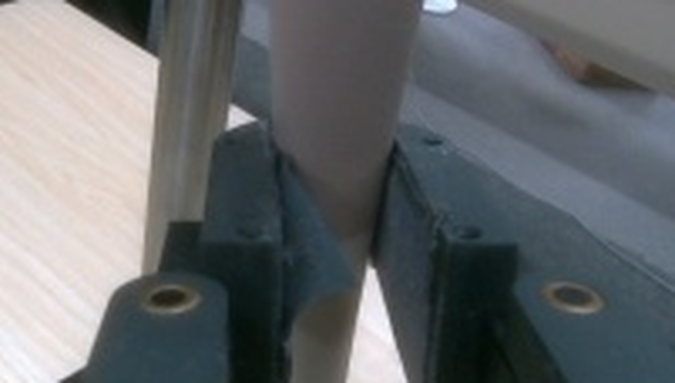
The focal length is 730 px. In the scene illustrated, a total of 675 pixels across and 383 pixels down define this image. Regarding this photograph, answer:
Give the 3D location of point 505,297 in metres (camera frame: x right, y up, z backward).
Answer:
(0.017, -0.010, -0.077)

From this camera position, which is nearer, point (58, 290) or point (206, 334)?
point (206, 334)

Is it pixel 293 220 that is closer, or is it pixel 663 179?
pixel 293 220

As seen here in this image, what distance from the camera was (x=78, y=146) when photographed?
527mm

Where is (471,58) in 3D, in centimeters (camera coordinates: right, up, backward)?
(42.7, 43.0, -238.7)

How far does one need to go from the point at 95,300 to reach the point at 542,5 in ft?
4.92

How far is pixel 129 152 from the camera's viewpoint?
53.7 centimetres

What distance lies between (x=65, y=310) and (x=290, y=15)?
0.38 metres

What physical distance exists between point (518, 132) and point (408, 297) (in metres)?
2.09

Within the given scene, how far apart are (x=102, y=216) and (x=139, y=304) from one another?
1.428 ft

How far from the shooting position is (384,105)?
89 millimetres

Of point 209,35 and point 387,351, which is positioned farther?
point 387,351

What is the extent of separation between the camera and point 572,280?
0.08 m

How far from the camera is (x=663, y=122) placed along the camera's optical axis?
2.36 meters

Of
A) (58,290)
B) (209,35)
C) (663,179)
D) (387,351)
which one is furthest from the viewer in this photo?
(663,179)

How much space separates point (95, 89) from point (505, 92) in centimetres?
182.9

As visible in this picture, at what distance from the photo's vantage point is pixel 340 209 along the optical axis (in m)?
0.10

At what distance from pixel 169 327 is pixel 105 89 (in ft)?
1.84

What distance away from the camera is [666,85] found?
1.67 m

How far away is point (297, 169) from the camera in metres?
0.10

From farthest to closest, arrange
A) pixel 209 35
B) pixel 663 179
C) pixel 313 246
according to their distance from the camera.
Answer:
pixel 663 179 → pixel 209 35 → pixel 313 246

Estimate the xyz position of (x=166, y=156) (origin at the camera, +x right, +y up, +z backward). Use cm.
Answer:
(-5.0, 1.0, -20.9)

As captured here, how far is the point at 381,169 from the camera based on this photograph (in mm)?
97
